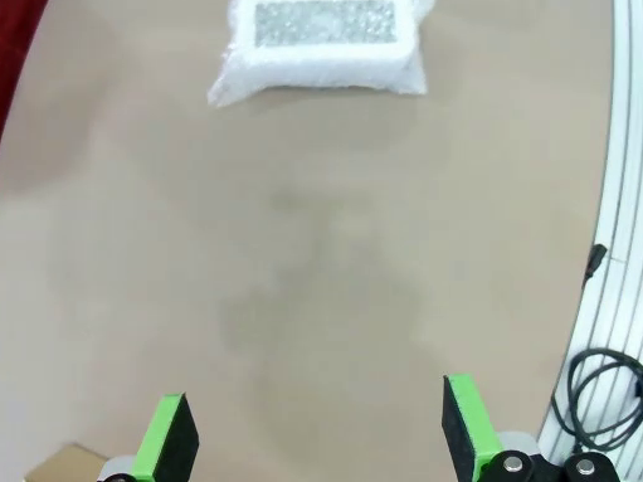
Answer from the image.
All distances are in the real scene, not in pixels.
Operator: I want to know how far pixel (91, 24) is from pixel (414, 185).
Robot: The distance is about 0.360 m.
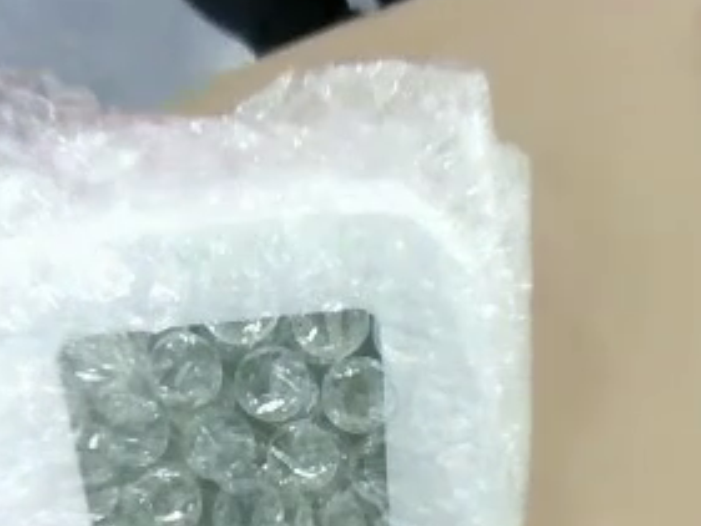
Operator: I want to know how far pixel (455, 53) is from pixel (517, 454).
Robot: The distance is about 0.483 m.
